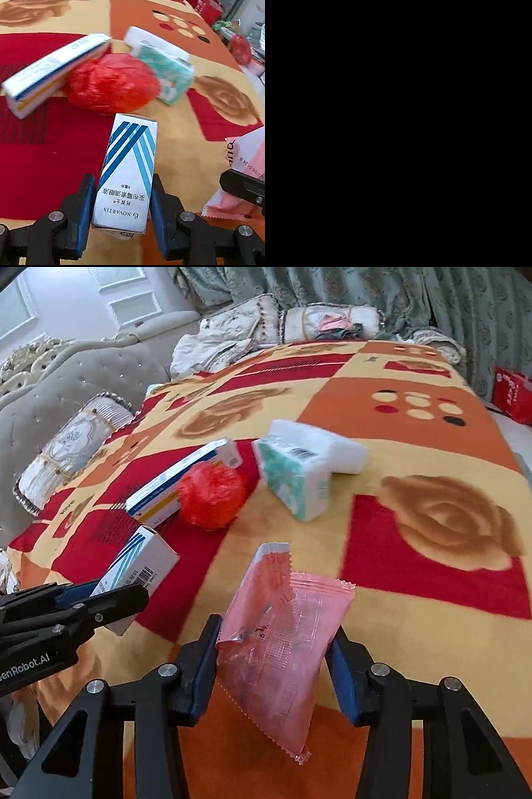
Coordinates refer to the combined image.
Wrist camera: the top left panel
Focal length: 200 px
Question: Planning a pinch grasp on the white-and-blue carton seen at (128, 173): how wide is it?
A) 5.9 cm
B) 1.3 cm
C) 2.8 cm
Answer: C

Question: what is distance of the white-and-blue carton seen at (128, 173) to the camera
A) 10.6 cm
B) 20.4 cm
Answer: A

